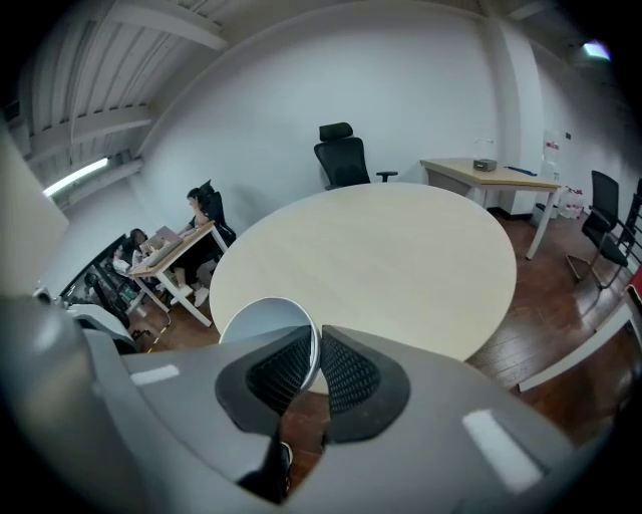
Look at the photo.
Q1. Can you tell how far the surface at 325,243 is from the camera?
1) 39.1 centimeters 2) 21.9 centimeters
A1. 1

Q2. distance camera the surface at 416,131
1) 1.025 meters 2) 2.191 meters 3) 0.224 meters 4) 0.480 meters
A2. 1

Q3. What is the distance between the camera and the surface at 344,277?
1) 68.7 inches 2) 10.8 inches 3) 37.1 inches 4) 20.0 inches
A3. 2

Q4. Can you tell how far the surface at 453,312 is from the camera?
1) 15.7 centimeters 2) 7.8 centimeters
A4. 1

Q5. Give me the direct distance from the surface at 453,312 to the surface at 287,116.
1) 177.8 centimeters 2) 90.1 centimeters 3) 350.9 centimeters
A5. 1

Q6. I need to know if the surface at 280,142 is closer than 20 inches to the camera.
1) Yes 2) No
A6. 2

